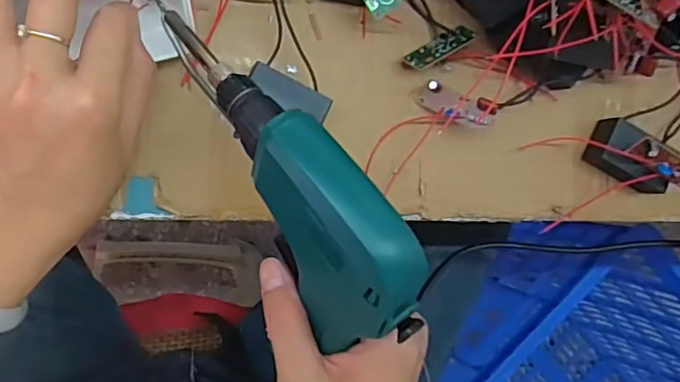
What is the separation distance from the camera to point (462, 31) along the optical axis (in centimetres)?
35.2

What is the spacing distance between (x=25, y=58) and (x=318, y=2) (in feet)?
0.580

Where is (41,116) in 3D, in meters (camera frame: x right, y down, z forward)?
(-0.119, -0.030, 0.214)

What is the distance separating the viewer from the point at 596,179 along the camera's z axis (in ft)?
1.294

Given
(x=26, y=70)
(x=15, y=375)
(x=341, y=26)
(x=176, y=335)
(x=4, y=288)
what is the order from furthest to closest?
(x=176, y=335) > (x=15, y=375) > (x=341, y=26) > (x=4, y=288) > (x=26, y=70)

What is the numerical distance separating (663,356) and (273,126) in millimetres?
1115

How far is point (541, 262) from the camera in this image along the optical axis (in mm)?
931

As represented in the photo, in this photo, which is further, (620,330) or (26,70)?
(620,330)

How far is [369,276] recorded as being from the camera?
0.736ft

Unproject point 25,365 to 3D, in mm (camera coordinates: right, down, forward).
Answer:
(-244, 136, 424)

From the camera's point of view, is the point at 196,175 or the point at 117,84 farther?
the point at 196,175

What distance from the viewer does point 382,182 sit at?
351 millimetres

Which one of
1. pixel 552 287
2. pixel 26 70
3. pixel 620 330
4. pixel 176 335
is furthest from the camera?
pixel 620 330

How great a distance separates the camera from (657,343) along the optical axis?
1.092m

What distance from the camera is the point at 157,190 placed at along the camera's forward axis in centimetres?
31.2

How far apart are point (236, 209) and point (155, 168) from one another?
0.052m

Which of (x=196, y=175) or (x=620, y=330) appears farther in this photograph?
(x=620, y=330)

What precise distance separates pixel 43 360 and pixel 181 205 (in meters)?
0.223

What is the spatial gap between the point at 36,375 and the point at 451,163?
1.142 ft

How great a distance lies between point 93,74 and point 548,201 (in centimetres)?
28.2

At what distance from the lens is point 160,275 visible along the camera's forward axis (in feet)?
3.400

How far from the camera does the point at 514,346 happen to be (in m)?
0.818

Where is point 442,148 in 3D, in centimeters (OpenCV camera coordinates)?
(5.9, -2.6, 35.7)
